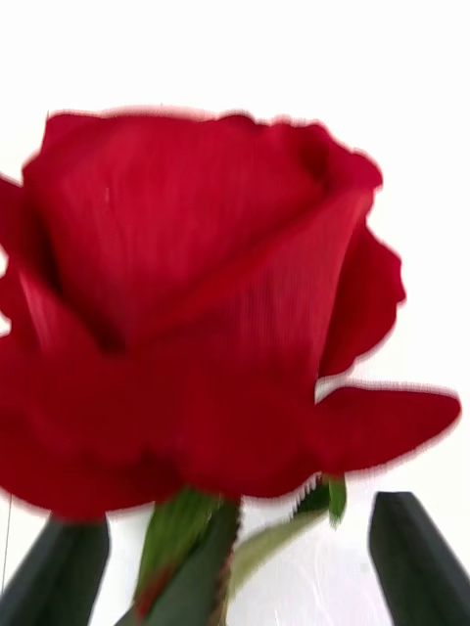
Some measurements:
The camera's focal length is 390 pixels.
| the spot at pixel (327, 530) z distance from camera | 13.0 centimeters |
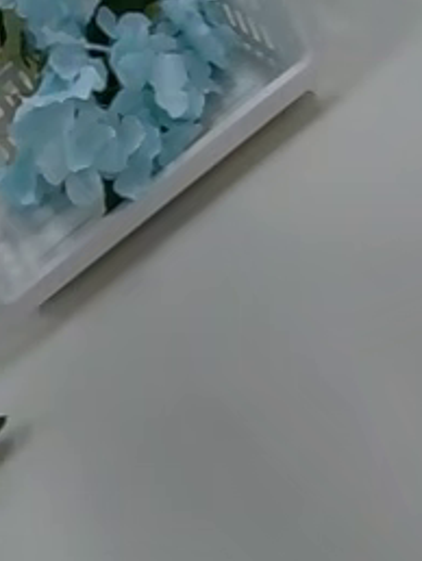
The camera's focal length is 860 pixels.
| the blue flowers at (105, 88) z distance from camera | 73.9 centimeters |
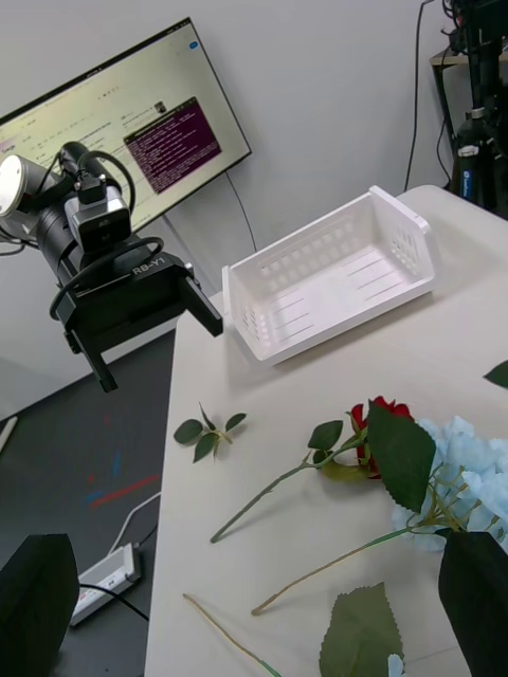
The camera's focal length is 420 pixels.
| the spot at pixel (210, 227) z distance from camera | 237.3 centimeters |
